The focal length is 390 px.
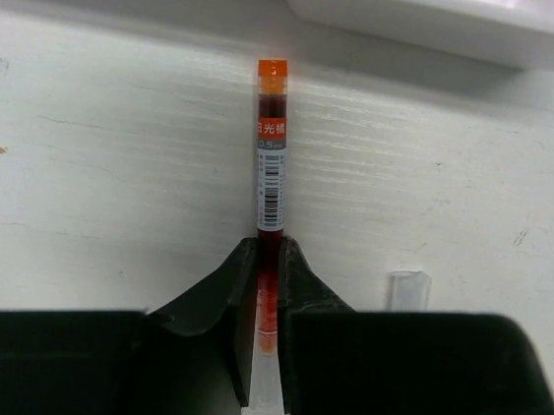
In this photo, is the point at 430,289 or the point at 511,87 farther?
the point at 430,289

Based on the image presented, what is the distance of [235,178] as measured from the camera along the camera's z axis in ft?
0.464

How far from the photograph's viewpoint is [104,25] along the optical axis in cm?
12.2

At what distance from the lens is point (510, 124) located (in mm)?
136

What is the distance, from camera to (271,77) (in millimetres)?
121

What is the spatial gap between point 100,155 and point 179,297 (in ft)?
0.241

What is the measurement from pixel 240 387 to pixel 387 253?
3.19 inches

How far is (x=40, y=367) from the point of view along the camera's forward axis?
31 mm

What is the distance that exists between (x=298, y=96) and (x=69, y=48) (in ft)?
0.250

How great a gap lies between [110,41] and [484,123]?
13.1 centimetres

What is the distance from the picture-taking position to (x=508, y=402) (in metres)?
0.029

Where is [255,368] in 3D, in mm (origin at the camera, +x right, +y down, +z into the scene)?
(-10, 72, 173)

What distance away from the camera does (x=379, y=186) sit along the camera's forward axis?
14.4cm

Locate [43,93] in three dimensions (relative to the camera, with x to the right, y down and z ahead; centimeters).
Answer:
(-7.8, -3.8, 12.9)

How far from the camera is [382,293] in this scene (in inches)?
6.32

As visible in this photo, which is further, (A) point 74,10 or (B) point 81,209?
(B) point 81,209

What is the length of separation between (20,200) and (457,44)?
155 millimetres

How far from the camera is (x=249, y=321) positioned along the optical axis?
0.120m

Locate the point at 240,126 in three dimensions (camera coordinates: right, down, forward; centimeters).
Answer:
(-1.3, -2.8, 13.5)

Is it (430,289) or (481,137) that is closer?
(481,137)

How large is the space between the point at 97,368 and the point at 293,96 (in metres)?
0.112
